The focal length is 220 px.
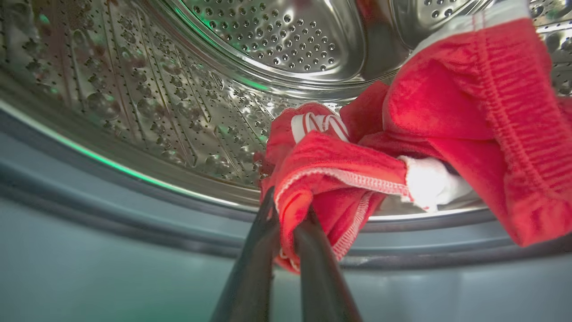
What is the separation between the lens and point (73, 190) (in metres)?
0.110

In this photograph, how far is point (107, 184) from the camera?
121 mm

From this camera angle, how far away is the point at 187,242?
12.7 cm

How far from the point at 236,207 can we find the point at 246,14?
309 millimetres

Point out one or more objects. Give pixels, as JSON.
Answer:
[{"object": "perforated steel drum", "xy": [276, 40]}]

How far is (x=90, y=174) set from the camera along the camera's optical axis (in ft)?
0.385

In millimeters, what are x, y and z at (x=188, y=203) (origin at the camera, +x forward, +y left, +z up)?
(139, 64, -20)

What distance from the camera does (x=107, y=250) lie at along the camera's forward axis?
4.23 inches

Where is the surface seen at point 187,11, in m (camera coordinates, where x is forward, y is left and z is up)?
(0.304, 0.144, 0.235)

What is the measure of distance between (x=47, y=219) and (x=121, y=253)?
0.121 feet

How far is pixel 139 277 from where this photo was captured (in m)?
0.108

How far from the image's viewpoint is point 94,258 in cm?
10.3

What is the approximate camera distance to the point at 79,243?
0.102 meters

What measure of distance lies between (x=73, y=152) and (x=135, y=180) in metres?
0.034

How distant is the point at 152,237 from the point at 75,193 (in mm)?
45
